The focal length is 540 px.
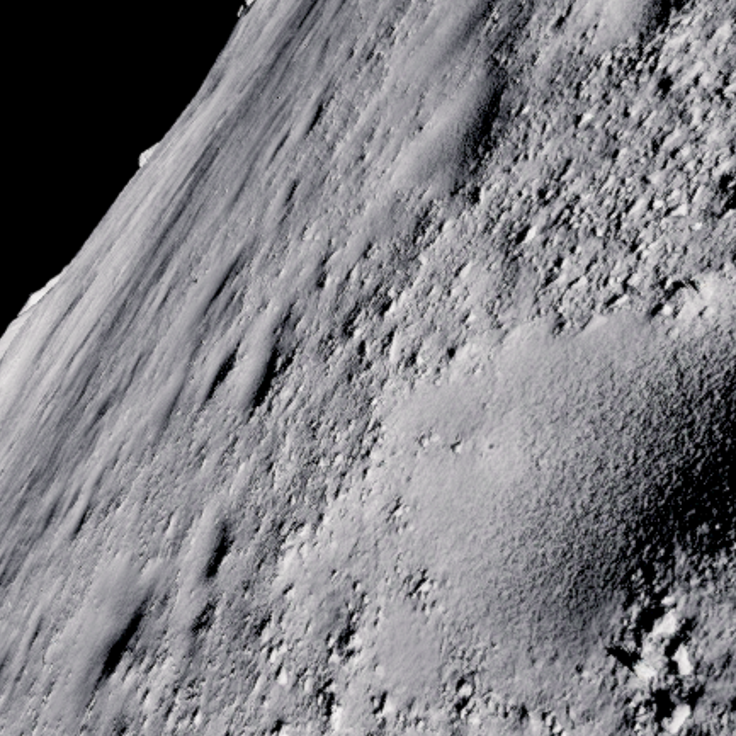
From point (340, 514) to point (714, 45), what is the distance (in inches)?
99.3

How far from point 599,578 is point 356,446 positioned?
142 centimetres

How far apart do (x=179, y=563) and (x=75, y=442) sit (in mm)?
6770

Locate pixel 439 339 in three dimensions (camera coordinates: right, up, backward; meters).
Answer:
(0.34, 0.14, -2.80)

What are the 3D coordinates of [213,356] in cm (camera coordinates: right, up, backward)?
(-163, 12, -550)

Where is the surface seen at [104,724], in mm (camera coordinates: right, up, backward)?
(-1851, -2507, -3501)

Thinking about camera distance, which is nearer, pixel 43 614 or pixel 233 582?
pixel 233 582

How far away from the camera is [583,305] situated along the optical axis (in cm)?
225

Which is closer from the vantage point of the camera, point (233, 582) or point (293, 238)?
point (233, 582)

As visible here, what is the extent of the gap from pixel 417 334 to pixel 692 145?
1.35 m

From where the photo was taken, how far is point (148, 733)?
9.96 feet

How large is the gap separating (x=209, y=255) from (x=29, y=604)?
541 cm

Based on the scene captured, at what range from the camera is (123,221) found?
1188 inches

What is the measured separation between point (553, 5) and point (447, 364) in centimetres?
243

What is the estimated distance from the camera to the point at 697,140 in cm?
224

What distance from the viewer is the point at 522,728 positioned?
1.63m

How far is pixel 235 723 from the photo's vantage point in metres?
2.53

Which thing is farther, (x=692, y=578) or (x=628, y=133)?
(x=628, y=133)

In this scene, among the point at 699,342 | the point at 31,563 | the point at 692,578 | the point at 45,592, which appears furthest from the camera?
the point at 31,563

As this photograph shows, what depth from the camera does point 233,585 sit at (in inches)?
123

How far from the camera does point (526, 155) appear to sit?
3.00 meters

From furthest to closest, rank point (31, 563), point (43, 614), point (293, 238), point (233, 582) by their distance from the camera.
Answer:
1. point (31, 563)
2. point (43, 614)
3. point (293, 238)
4. point (233, 582)

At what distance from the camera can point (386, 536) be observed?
7.89 feet
